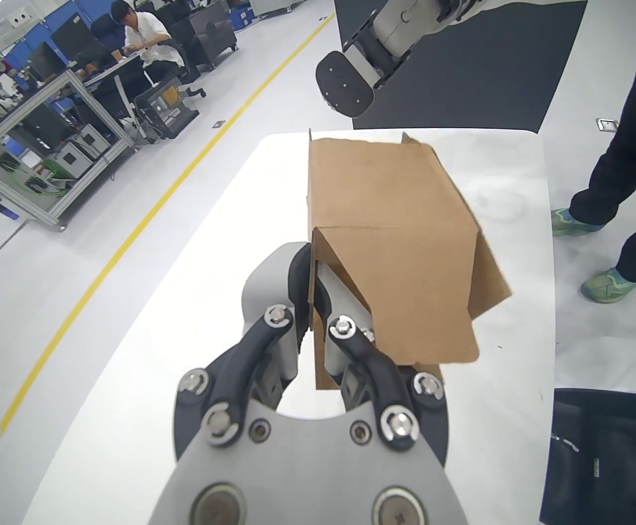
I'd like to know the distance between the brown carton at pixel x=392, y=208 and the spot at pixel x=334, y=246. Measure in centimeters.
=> ~3.8 centimeters
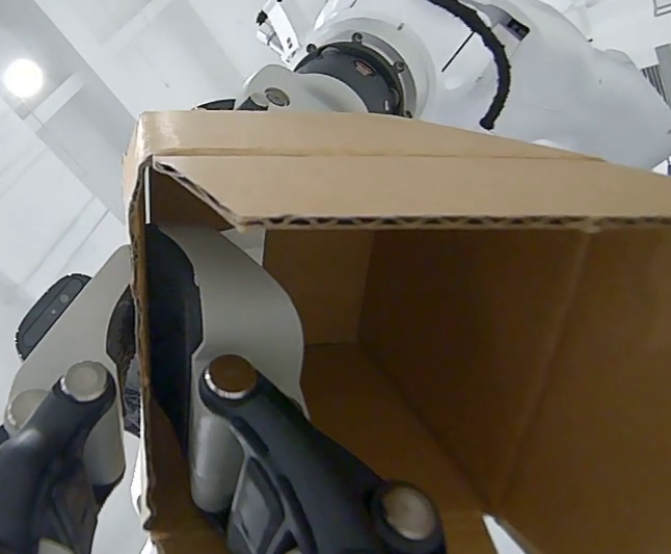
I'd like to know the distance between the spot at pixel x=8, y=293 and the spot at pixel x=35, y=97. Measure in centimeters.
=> ~154.0 centimeters
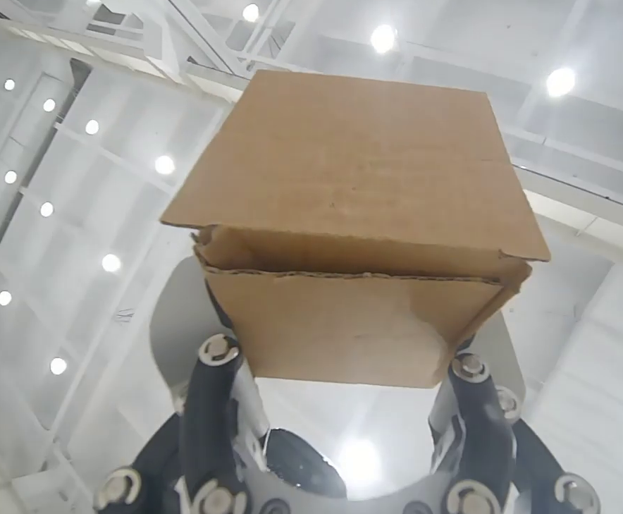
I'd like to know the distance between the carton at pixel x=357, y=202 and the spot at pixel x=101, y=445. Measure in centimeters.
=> ~1063.5 centimeters
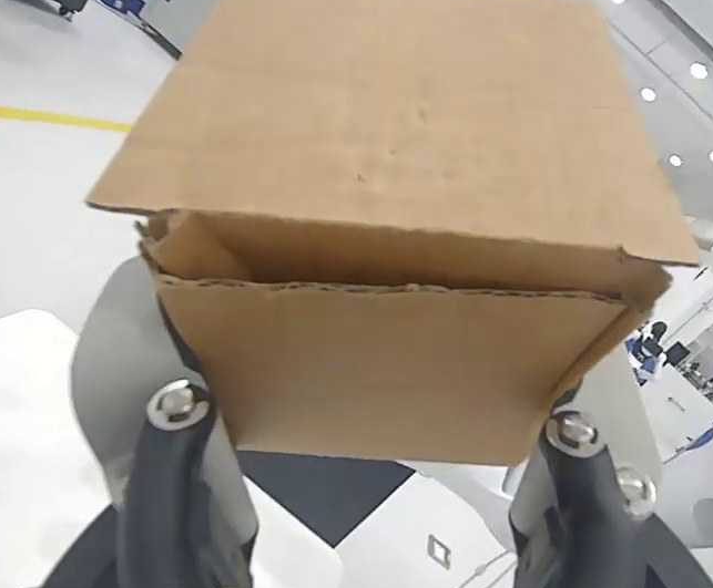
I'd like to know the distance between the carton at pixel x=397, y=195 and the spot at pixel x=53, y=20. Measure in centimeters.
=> ~505.6 centimeters
